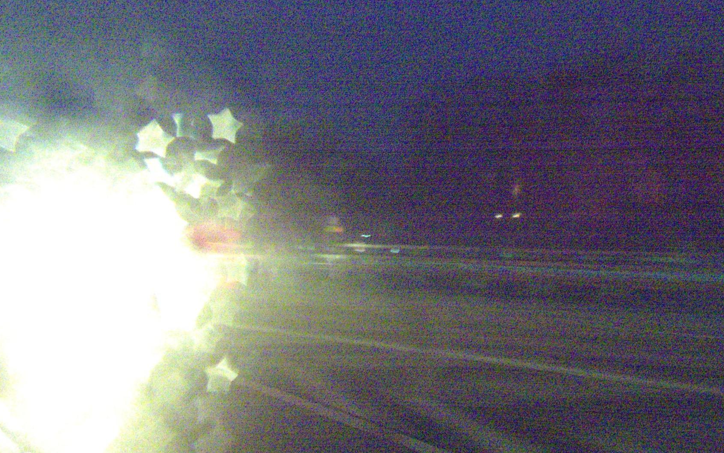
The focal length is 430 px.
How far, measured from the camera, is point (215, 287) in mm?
13558

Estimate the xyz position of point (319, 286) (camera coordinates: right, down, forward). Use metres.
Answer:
(-1.50, 2.03, 14.86)

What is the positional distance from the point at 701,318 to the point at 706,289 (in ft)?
8.09

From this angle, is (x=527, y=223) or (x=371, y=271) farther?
(x=527, y=223)

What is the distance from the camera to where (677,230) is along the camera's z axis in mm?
29379

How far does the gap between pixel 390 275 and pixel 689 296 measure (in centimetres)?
850

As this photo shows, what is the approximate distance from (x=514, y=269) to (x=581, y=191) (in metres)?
31.8

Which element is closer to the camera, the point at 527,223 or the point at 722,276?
the point at 722,276

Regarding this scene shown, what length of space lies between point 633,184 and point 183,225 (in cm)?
5041

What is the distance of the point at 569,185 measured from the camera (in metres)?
38.0

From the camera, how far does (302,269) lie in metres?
16.8

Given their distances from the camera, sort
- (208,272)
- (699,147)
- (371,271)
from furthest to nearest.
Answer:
1. (699,147)
2. (208,272)
3. (371,271)

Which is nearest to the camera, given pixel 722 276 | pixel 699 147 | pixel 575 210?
pixel 722 276

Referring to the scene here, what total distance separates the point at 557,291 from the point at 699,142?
37.5 meters

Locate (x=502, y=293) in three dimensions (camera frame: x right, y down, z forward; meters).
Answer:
(4.35, 2.03, 13.44)

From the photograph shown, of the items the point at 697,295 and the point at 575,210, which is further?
the point at 575,210

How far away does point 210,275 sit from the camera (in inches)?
737

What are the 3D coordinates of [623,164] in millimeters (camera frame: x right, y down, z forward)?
(22529, -5201, 37408)

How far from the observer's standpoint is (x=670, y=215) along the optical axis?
102 feet

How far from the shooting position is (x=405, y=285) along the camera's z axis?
596 inches

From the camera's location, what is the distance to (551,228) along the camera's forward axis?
1388 inches

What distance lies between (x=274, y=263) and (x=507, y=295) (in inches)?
358

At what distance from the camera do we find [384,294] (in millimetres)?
12642
